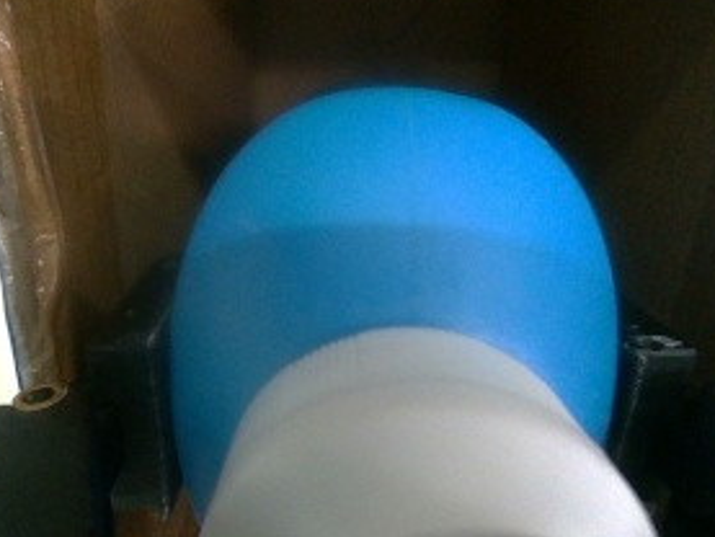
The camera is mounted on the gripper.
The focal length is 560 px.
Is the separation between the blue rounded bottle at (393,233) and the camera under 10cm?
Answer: yes
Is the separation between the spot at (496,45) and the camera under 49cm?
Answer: yes
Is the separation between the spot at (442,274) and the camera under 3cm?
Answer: no
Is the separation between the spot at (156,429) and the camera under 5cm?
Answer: no
